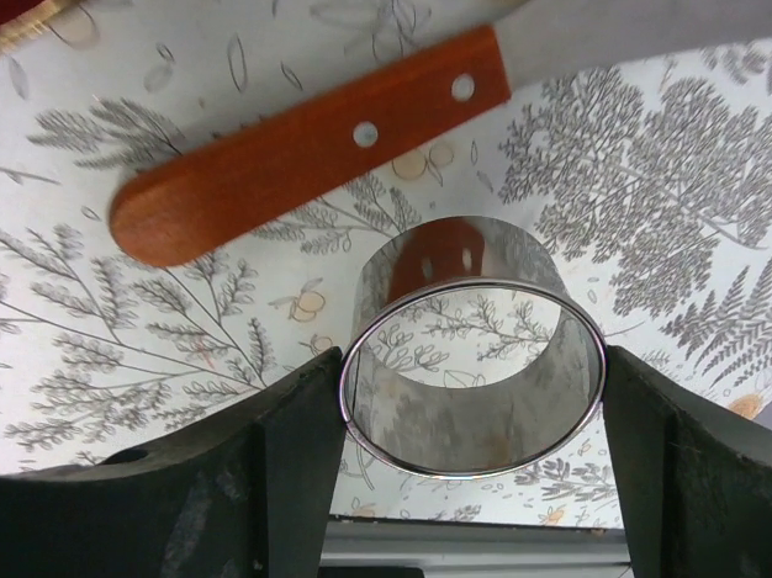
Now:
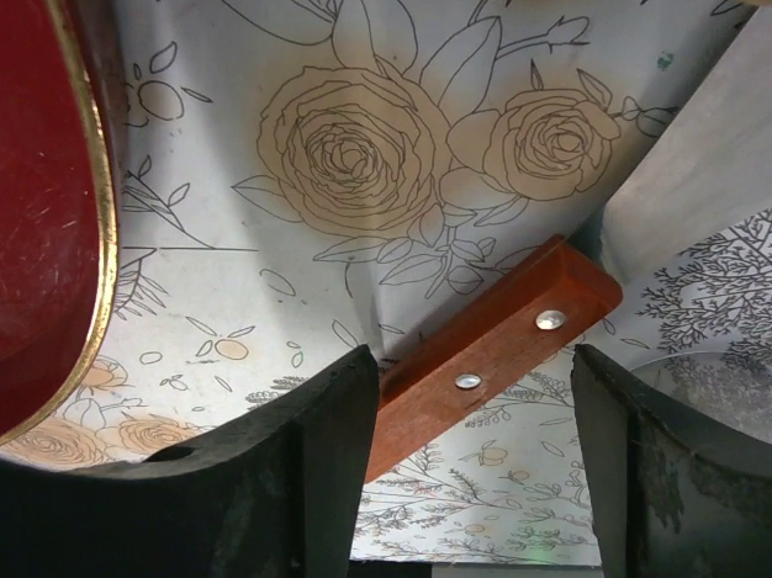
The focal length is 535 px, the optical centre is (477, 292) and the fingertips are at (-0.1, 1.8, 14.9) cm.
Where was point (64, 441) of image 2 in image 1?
out of view
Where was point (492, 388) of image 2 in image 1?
[367, 160]
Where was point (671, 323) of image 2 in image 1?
[516, 168]
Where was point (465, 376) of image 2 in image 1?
[366, 124]
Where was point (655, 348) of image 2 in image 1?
[496, 192]
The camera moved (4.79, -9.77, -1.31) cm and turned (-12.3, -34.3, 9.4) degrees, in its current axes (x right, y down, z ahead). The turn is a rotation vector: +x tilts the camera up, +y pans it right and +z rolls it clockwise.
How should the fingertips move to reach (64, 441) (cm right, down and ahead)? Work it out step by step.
Match in image 1: out of view, so can't triangulate
Depth by eye ≈ 18.9 cm
Right of the camera ≈ -14.8 cm
Down from the camera ≈ 5.4 cm
Offset = (right, down, depth) - fingertips = (-14.8, 5.4, 18.9) - (-0.1, 1.8, 14.9) = (-14.7, 3.6, 4.0) cm
Would closing now pinch that exact spot? no
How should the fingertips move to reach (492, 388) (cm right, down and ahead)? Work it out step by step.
Match in image 1: (367, 160)
Lens distortion: small
Without the rotation = (367, 160) rotated by (12.3, 34.3, -9.4) degrees = (670, 10)
Shift in y = 10 - 388 = -378 px
Pixels from centre = 10 - 292 = -282 px
Depth = (focal length · move down - pixels from centre · move ahead) / shift = (535 · (-9.77) - (-282) · (-1.31)) / (-378) = (-5226.95 - 369.42) / (-378) = -5596.37 / (-378) = 14.8 cm
Right of the camera = (x - centre x) · depth / focal length = (492 - 477) · 14.8 / 535 = 0.4 cm
Down from the camera = (y - centre y) · depth / focal length = (388 - 292) · 14.8 / 535 = 2.7 cm
Offset = (right, down, depth) - fingertips = (0.4, 2.7, 14.8) - (-0.1, 1.8, 14.9) = (0.5, 0.9, -0.1) cm
Would closing now pinch that exact spot? yes
